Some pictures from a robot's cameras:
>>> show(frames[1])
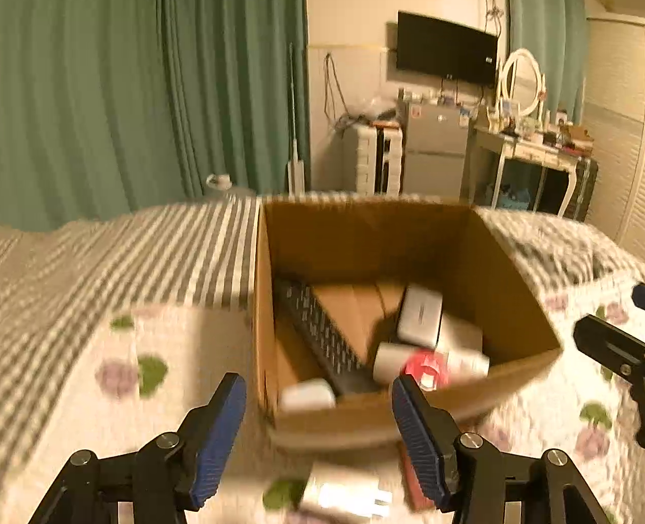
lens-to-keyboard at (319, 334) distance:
282 mm
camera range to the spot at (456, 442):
69 mm
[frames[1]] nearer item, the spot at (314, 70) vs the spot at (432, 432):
The spot at (432, 432)
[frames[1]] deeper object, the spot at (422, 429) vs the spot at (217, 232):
The spot at (217, 232)
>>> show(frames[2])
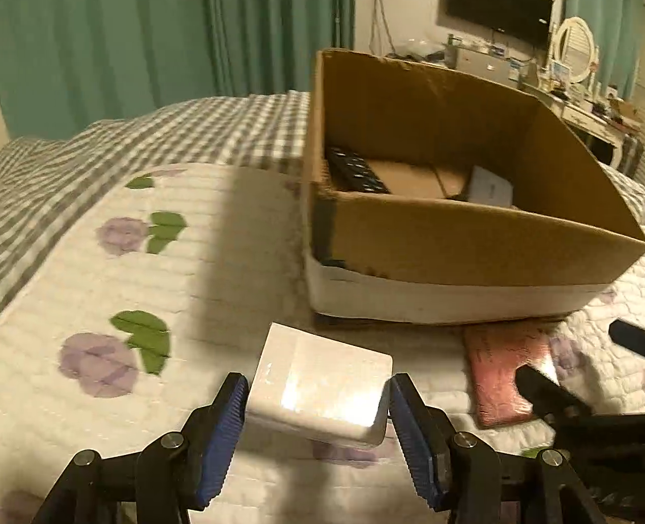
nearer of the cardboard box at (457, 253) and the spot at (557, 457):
The spot at (557, 457)
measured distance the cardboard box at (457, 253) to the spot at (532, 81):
2224 mm
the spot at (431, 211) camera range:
107 mm
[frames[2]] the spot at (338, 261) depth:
133 mm
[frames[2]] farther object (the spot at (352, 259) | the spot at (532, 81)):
The spot at (532, 81)
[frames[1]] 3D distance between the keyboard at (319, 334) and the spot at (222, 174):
2138 mm
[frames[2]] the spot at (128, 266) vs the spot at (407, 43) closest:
The spot at (128, 266)
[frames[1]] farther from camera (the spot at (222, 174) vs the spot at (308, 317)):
The spot at (222, 174)
